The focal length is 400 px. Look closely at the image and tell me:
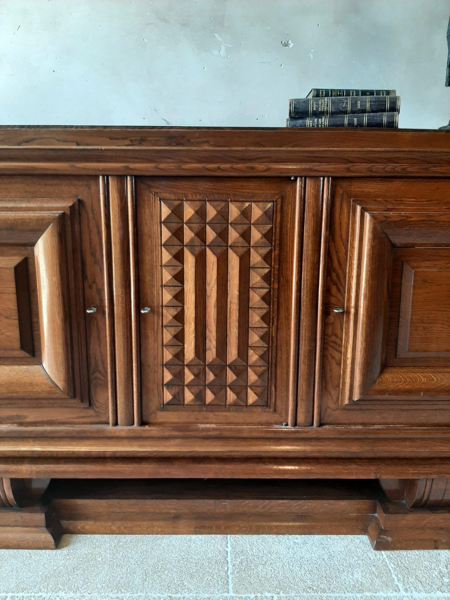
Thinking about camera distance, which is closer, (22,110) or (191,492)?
(191,492)

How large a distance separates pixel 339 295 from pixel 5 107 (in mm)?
967

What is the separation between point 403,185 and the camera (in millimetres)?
641

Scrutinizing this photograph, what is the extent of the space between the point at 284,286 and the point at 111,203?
32 centimetres

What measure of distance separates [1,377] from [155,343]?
0.88ft

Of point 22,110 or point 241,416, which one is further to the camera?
point 22,110

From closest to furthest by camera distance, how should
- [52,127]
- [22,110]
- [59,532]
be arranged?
[52,127] < [59,532] < [22,110]

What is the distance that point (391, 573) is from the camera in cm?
69

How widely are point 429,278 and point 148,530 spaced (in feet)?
2.28

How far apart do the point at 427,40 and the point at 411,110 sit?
17 centimetres

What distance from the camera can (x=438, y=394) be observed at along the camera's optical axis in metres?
0.69

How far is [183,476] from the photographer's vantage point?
71 cm

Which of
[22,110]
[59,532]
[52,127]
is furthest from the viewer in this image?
[22,110]

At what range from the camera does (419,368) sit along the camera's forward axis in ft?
2.26

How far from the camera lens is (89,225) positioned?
0.65 meters

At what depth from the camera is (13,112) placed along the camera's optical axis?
3.34ft

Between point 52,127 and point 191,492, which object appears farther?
point 191,492

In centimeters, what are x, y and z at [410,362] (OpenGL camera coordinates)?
(32, -11, -69)

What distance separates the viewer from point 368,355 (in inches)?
26.4

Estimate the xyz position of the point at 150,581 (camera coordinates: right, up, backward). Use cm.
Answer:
(-13, -47, -66)

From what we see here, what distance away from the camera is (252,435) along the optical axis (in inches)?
27.5

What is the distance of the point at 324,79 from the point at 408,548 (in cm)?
107

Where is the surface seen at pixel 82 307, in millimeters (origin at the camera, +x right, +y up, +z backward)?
(-242, -13, -671)
